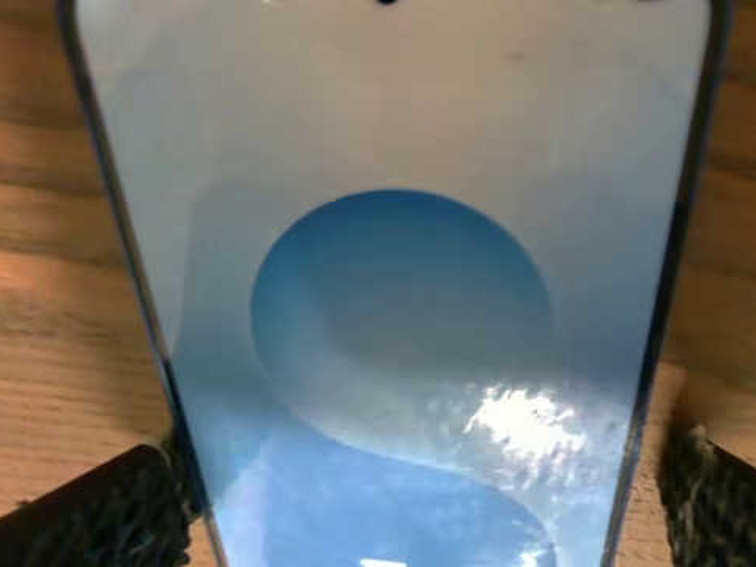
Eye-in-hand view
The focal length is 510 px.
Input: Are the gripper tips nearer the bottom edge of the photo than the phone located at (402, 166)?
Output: yes
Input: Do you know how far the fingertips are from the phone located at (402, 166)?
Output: 5.6 cm
